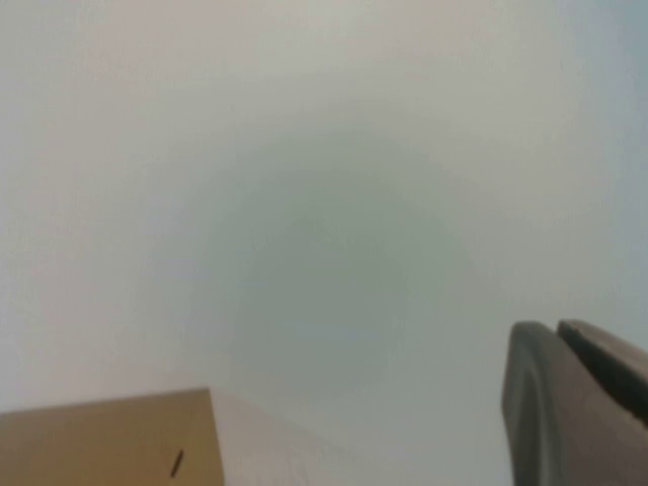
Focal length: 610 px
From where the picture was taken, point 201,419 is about 74.6 centimeters away.
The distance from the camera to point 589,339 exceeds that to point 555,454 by 3.3 centimeters.
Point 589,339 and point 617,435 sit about 2.8 centimeters from each other.
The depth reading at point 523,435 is 7.4 centimeters.
